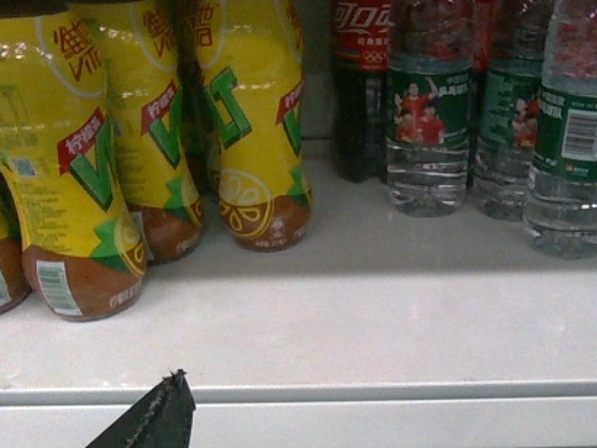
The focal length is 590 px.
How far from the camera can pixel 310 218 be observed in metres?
0.442

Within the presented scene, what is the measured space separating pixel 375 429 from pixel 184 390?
0.717ft

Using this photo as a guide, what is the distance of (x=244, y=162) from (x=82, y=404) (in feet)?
0.576

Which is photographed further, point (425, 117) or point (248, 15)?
point (425, 117)

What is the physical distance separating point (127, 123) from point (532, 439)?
296 millimetres

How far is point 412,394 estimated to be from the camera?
0.298 meters

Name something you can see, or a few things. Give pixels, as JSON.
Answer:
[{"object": "water bottles", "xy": [583, 108]}]

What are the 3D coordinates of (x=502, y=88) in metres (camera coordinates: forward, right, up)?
(0.417, 0.147, 0.098)

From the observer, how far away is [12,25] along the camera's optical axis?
11.60 inches

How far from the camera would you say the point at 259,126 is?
15.16 inches

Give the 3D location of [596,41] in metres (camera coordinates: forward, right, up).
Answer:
(0.334, 0.175, 0.108)

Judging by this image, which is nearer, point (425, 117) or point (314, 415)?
point (314, 415)

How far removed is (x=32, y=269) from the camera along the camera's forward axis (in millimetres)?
352

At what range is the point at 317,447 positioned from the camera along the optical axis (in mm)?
301

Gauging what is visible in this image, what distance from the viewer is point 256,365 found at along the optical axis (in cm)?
32.1

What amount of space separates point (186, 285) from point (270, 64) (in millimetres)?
152

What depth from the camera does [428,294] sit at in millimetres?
371

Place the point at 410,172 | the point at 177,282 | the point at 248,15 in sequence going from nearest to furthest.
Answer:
the point at 248,15 < the point at 177,282 < the point at 410,172
